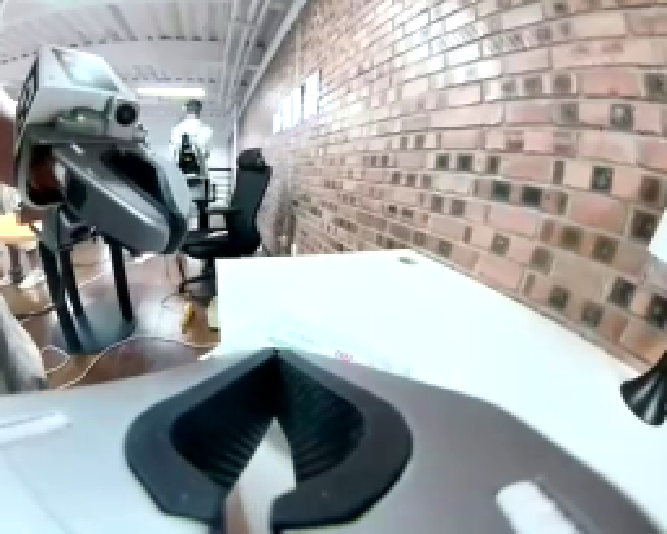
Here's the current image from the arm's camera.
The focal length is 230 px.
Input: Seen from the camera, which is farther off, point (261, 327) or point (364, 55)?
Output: The farther one is point (364, 55).
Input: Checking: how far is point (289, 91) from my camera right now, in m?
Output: The camera is 1.621 m from point (289, 91).
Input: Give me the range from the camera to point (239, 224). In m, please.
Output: 1.485 m, roughly.
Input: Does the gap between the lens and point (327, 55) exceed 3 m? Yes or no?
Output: No.
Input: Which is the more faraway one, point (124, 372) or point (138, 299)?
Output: Point (138, 299) is more distant.
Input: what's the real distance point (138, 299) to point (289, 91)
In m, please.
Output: My estimate is 2.052 m.
